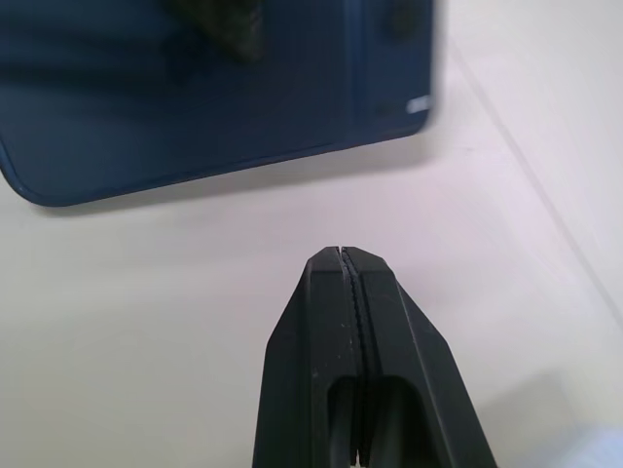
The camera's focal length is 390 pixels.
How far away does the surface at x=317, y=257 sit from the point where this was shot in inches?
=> approx. 3.4 in
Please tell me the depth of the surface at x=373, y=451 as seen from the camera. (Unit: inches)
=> approx. 2.5 in
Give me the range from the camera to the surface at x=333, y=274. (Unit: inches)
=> approx. 3.0 in
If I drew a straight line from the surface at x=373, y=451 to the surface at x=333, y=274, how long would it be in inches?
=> approx. 1.2 in
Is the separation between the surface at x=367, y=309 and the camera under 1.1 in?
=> no
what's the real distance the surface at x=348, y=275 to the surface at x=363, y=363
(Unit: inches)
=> approx. 0.8 in
